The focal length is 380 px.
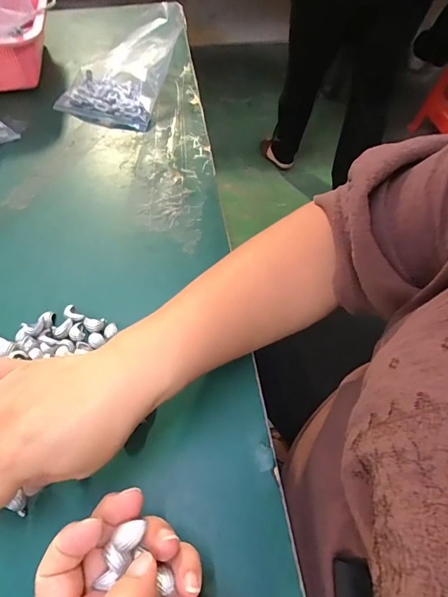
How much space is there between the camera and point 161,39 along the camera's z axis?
0.516 metres

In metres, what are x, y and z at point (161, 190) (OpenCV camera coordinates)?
(-0.072, -0.124, 0.432)

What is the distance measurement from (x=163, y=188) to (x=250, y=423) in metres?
0.276

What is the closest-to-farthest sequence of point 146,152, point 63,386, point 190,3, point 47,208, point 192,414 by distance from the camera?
point 63,386, point 192,414, point 47,208, point 146,152, point 190,3

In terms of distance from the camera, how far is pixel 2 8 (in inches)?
19.32

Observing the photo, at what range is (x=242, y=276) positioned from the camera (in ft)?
0.885

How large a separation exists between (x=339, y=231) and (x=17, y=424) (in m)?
0.240

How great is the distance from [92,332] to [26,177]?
0.784 feet

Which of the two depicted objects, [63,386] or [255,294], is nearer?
[63,386]

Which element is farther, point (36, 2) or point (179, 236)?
point (36, 2)

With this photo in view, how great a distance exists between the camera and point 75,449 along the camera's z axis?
8.35 inches

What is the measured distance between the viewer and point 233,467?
28.2 cm

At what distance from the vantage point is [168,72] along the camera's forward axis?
0.545 metres

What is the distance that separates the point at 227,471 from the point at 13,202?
0.360 meters

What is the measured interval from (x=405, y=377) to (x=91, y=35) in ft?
2.452

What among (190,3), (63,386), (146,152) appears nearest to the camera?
(63,386)

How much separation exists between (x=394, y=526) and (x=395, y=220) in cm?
17.2

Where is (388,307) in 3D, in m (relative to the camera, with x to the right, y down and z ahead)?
(0.118, 0.006, 0.284)

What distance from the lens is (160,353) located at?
0.239 m

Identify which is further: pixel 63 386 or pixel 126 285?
pixel 126 285

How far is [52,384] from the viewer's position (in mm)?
222

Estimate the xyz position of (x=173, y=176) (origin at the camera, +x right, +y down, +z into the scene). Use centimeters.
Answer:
(-6.0, -14.4, 44.3)

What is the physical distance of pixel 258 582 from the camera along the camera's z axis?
0.804 feet
